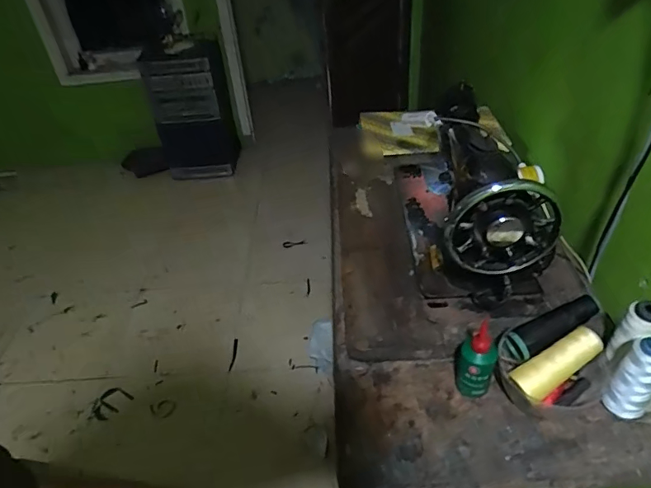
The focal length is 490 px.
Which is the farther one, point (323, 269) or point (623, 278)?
point (323, 269)

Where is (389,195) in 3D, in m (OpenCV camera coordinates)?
(0.121, -0.092, 0.932)

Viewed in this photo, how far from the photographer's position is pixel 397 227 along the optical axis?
0.91 meters

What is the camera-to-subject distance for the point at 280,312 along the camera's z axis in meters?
1.65

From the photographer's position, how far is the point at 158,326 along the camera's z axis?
1.72 m

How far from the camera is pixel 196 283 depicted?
1805mm

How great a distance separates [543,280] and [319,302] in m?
1.00

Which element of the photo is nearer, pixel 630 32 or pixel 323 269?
pixel 630 32

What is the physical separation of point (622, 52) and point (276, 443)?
1205 millimetres

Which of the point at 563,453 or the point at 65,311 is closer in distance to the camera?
the point at 563,453

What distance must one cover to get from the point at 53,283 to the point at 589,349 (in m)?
1.88

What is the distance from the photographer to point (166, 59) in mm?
2112

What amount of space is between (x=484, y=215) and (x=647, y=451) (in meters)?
0.32

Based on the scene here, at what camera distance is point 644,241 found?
0.67 m

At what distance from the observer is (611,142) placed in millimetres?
805

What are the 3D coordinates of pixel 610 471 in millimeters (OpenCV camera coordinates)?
(313, 249, 534)

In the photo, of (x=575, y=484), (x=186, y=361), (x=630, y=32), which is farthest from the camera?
(x=186, y=361)

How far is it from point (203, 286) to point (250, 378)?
17.02 inches

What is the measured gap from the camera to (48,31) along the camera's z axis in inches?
91.29

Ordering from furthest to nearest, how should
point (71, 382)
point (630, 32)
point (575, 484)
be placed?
1. point (71, 382)
2. point (630, 32)
3. point (575, 484)

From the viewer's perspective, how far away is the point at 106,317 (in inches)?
67.56

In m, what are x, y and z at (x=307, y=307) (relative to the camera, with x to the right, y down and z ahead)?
(-0.060, 0.215, 1.646)

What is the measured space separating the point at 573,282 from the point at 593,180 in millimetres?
267
